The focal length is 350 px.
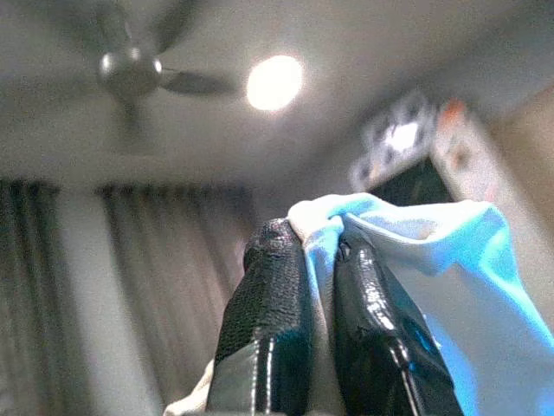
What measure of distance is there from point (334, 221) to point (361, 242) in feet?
0.03

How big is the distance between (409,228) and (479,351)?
0.04m

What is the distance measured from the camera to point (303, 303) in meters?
0.06

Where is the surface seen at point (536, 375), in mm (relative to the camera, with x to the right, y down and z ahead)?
(72, 47, 97)

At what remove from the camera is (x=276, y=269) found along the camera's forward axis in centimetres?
6.9

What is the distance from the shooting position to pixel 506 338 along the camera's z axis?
0.10m

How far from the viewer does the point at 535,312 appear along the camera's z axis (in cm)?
9.7

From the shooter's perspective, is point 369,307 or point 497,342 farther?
point 497,342

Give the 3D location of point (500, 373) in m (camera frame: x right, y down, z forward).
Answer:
(0.063, 0.047, 0.099)

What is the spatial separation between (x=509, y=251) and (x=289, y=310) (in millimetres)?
74

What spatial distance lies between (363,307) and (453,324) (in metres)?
0.05

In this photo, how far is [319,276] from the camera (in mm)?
73

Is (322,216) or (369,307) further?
(322,216)

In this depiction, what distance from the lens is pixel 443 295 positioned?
9.8 cm

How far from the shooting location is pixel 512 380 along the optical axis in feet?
0.32

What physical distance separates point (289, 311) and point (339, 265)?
1.8 centimetres

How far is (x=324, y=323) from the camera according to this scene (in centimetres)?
6.8

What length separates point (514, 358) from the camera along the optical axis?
98 mm

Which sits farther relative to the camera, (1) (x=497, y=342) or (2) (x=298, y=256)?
(1) (x=497, y=342)

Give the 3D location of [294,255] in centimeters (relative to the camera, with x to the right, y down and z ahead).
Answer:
(0.3, 1.0, 7.4)

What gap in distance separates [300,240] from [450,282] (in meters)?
0.05
